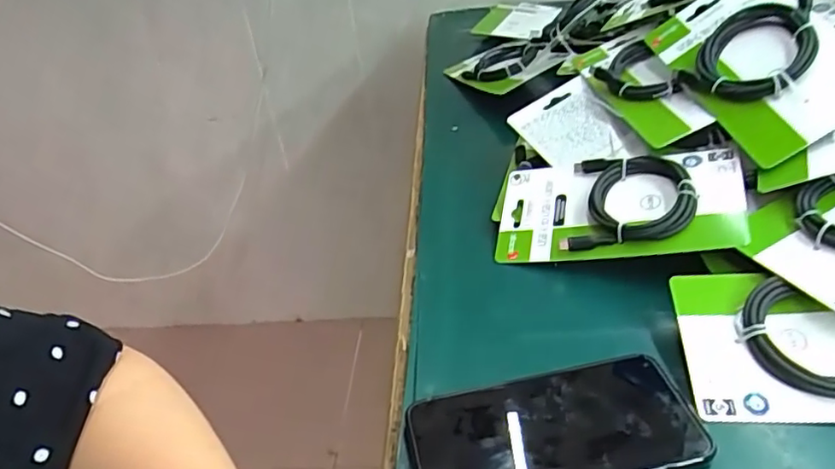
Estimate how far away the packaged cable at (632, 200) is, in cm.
47.5
